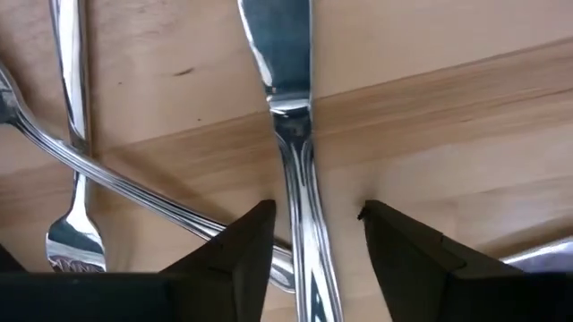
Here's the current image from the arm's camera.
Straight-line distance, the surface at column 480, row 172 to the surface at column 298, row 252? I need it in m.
Approximately 0.063 m.
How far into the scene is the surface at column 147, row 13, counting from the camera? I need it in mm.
Approximately 74 mm.
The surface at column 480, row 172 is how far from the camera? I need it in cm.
Approximately 8.8 cm.
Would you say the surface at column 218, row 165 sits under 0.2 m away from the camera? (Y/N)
Y.
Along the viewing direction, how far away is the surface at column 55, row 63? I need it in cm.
Approximately 7.6 cm.
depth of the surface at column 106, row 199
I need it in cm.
Approximately 9.6 cm.
